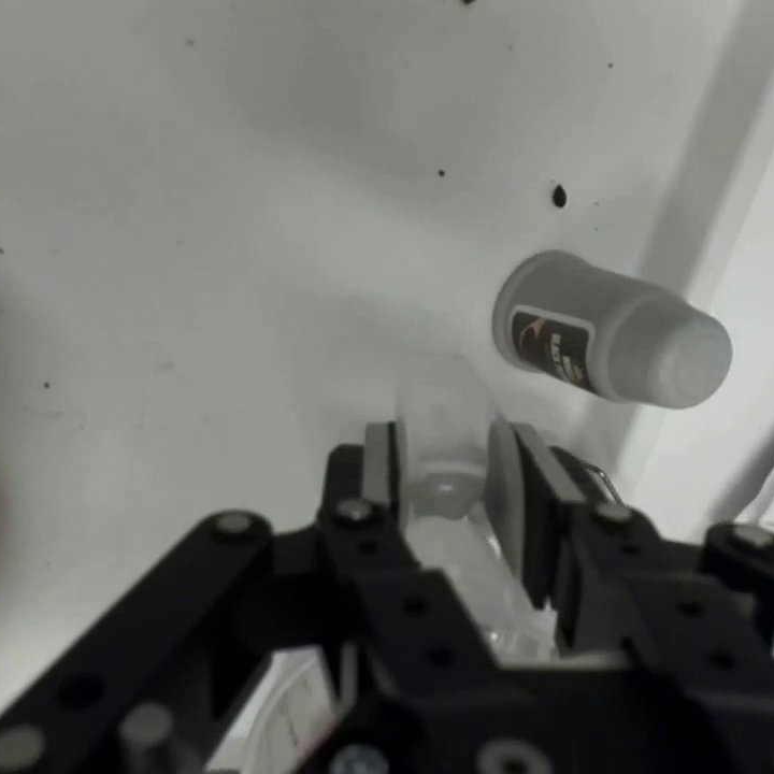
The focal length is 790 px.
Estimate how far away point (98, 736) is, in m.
0.083
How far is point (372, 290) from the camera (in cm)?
26.6
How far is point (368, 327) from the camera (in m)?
0.269
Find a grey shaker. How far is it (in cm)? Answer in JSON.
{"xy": [610, 329], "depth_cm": 22.9}
